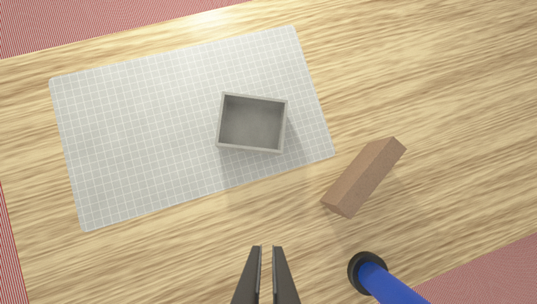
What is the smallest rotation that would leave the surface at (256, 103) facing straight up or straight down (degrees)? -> about 89°
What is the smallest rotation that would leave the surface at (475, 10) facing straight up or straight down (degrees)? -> about 0°
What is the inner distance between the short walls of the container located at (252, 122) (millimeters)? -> about 130 mm
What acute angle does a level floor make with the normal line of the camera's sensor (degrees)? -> about 82°
